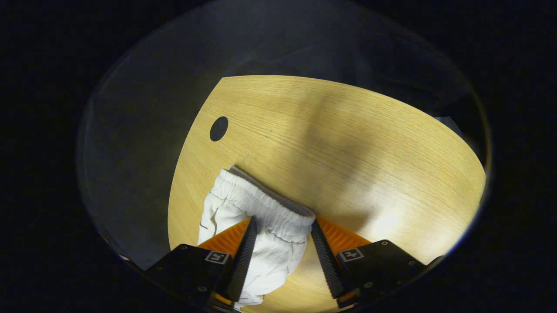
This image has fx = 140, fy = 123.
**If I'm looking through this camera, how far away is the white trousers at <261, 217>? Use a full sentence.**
The depth of the white trousers at <261, 217> is 141 millimetres.

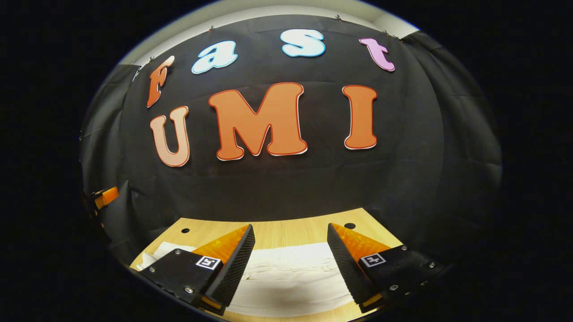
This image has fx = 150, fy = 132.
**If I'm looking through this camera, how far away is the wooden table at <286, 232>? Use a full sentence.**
The depth of the wooden table at <286, 232> is 567 millimetres.

